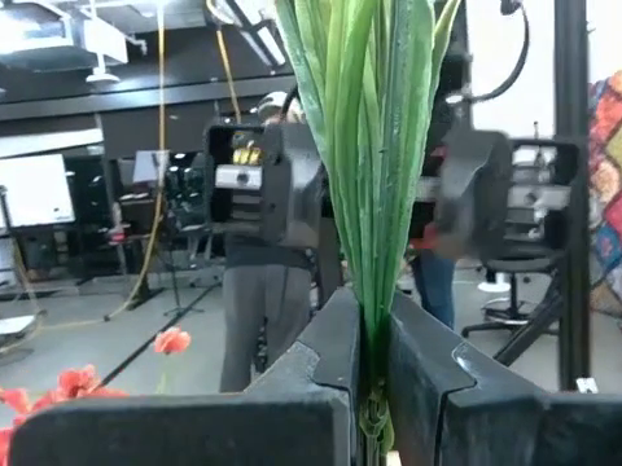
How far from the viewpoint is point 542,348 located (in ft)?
8.15

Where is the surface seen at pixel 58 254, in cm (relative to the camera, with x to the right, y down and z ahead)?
(-286.1, 24.4, 488.1)

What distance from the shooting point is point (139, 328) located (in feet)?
12.17

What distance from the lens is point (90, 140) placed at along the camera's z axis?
15.504 feet

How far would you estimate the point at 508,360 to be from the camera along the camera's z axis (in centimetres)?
61.4

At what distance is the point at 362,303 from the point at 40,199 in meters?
5.53

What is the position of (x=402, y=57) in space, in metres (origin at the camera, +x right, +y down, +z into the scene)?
(0.020, -0.039, 0.091)

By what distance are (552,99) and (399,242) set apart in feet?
1.96

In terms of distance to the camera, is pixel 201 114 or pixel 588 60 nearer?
pixel 588 60

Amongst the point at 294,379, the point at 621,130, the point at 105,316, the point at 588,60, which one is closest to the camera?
the point at 294,379

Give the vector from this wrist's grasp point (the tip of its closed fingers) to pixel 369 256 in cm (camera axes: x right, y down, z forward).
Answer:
(-0.2, -1.5, -1.4)

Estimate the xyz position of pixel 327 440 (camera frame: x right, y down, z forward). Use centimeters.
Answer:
(0.1, 1.8, 3.5)

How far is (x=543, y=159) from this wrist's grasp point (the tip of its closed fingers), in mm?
132

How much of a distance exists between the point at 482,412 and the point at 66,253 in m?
5.58

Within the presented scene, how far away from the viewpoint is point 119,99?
4.64 metres

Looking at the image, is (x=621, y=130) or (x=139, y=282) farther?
(x=139, y=282)

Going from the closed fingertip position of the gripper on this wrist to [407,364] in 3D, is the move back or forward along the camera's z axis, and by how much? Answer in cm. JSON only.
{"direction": "back", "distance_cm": 3.7}

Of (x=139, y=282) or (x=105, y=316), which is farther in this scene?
(x=139, y=282)

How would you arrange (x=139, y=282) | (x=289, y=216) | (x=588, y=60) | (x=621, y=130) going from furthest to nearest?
(x=139, y=282)
(x=621, y=130)
(x=588, y=60)
(x=289, y=216)

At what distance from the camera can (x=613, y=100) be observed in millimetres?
2622

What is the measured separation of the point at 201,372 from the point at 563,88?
274.1cm

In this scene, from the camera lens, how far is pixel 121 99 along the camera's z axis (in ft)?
15.23

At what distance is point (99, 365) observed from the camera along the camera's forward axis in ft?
9.94

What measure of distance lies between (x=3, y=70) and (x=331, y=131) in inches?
230.67

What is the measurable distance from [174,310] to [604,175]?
3770 mm

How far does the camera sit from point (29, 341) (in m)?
3.61

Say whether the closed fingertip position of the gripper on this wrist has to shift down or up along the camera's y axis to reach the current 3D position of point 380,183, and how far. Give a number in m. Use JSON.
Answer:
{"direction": "up", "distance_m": 0.031}
